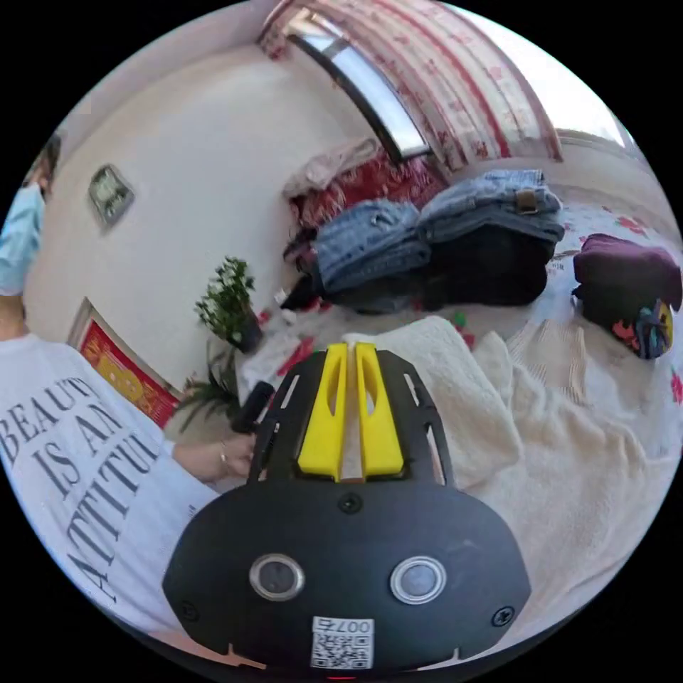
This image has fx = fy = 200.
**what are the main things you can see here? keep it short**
folded jeans, a cream sweater, other folded clothes, a plant, curtains, a person and a gripper

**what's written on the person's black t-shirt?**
the shirt's white, not black; it reads something like "beauty is an attitu..."

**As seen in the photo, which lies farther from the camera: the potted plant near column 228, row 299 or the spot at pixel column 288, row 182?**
spot at pixel column 288, row 182

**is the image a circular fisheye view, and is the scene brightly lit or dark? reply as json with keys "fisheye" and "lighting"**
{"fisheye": true, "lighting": "bright"}

